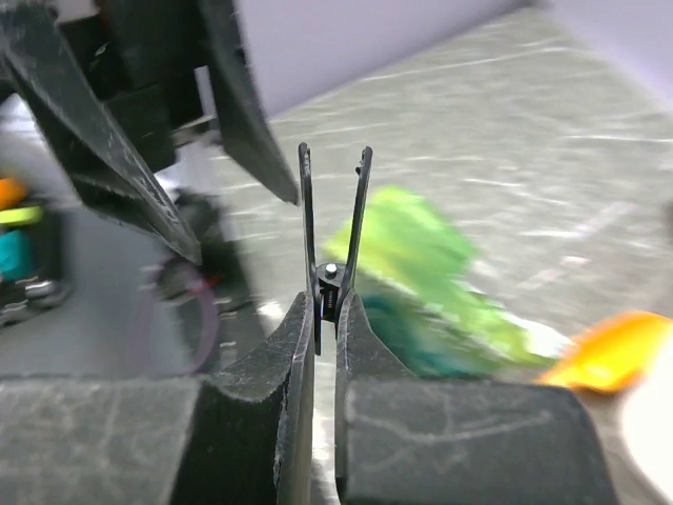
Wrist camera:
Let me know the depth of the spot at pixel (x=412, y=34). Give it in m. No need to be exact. 0.82
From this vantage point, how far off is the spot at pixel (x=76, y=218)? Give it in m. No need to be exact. 0.75
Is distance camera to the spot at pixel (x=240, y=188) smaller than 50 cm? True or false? False
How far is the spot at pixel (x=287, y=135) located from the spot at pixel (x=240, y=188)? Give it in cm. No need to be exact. 14
